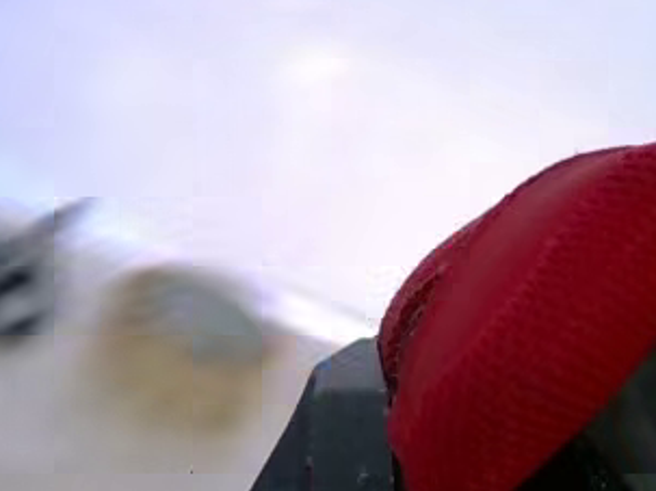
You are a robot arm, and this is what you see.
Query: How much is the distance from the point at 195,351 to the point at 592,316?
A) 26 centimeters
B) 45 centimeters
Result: B
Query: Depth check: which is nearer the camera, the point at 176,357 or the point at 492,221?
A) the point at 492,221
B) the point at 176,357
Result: A
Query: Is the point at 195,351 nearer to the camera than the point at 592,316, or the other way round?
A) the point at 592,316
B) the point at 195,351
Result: A
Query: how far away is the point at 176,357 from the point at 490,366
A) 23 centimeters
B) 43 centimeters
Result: B
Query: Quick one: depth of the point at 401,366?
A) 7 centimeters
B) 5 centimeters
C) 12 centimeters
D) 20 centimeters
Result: A
